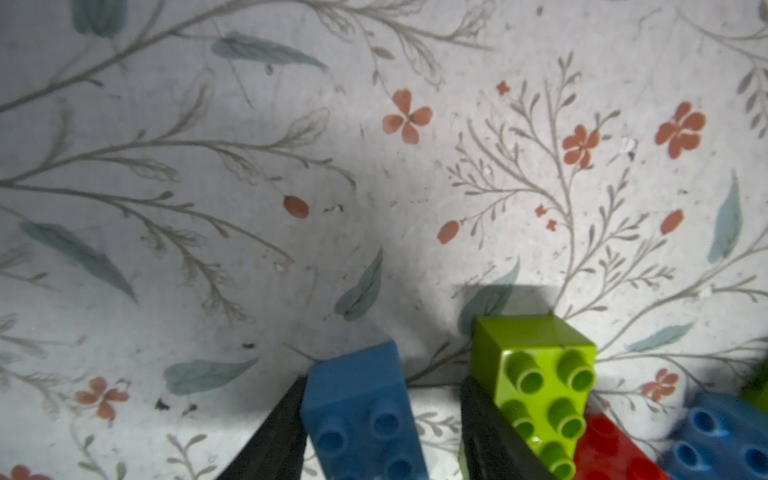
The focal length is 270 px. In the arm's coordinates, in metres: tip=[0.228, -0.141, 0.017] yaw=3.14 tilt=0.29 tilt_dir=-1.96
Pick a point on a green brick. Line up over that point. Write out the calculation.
Green brick: pixel (536, 373)
Going straight down, the gripper lands at: (383, 391)
Offset right in the image: about 0.045 m
Offset up in the image: about 0.014 m
Image right, in the arm's axes = (cos(yaw), sin(yaw)) = (cos(3.14), sin(3.14)) = (-1.000, 0.002)
Image up, in the arm's axes = (-sin(yaw), cos(yaw)) = (-0.002, -1.000)
Move = offset right * image right + offset up * image up = 0.045 * (-1.000, 0.002) + 0.014 * (-0.002, -1.000) = (-0.045, -0.014) m
Goal = tip + move = (0.228, -0.141) + (-0.045, -0.014) = (0.183, -0.155) m
Length of the move = sqrt((-0.045)^2 + (-0.014)^2) = 0.047 m
Lined up before the move (within 0.02 m)? 0.047 >= 0.02, so no
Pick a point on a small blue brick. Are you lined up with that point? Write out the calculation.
Small blue brick: pixel (357, 411)
Going straight down, the gripper lands at: (383, 391)
Offset right in the image: about -0.009 m
Offset up in the image: about 0.007 m (measured in the arm's xy plane; from this camera angle, the point appears below the landing spot)
Image right, in the arm's axes = (cos(yaw), sin(yaw)) = (cos(3.14), sin(3.14)) = (-1.000, 0.002)
Image up, in the arm's axes = (-sin(yaw), cos(yaw)) = (-0.002, -1.000)
Move = offset right * image right + offset up * image up = -0.009 * (-1.000, 0.002) + 0.007 * (-0.002, -1.000) = (0.009, -0.007) m
Goal = tip + move = (0.228, -0.141) + (0.009, -0.007) = (0.237, -0.148) m
Length of the move = sqrt(0.009^2 + (-0.007)^2) = 0.011 m
Lined up (within 0.02 m)? 0.011 < 0.02, so yes
